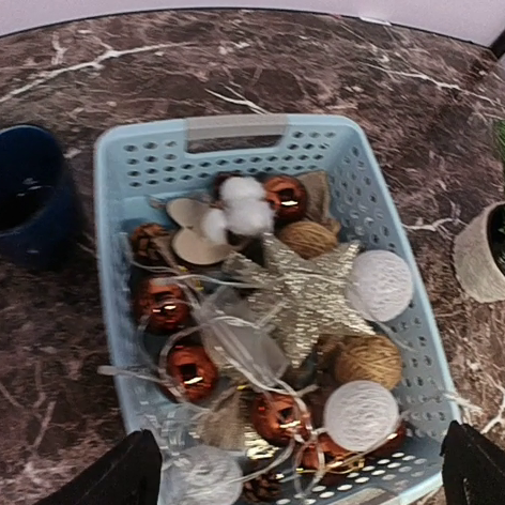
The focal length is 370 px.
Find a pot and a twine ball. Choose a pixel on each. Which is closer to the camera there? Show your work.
Pot: at (489, 280), depth ≈ 33.1 cm
Twine ball: at (370, 357), depth ≈ 25.5 cm
Depths: 25.5 < 33.1
Answer: twine ball
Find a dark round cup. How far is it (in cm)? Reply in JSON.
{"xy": [18, 195], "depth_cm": 24.4}
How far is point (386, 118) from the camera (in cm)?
43.3
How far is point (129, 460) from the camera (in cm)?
7.6
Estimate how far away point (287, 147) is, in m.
0.298
